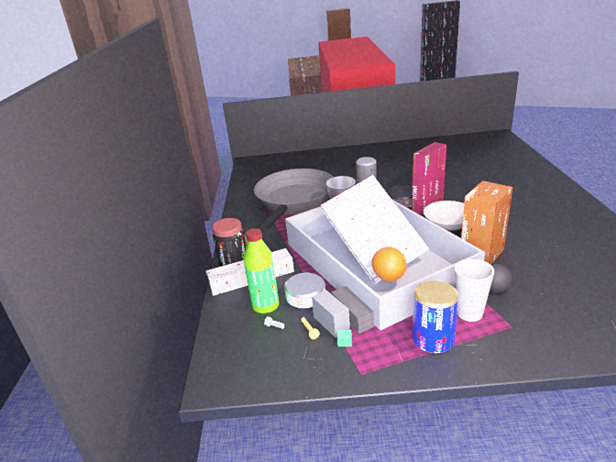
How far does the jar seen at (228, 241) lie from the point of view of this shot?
1091 mm
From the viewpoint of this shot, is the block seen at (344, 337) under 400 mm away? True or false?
false
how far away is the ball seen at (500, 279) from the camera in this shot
956 mm
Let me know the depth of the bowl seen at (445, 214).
1260 mm
